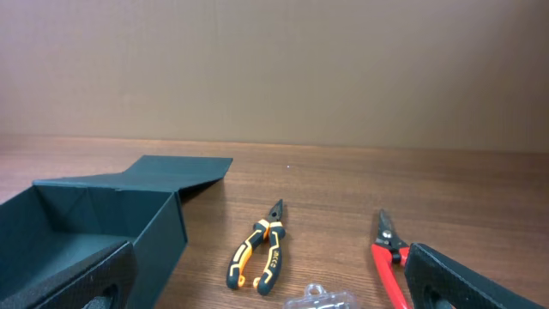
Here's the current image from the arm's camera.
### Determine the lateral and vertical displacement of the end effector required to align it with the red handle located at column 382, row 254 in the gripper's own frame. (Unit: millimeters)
Right: 126 millimeters, then down: 167 millimeters.

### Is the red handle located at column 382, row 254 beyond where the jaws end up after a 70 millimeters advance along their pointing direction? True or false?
True.

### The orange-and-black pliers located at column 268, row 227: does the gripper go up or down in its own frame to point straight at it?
Down.

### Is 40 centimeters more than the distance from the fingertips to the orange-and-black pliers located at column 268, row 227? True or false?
True.

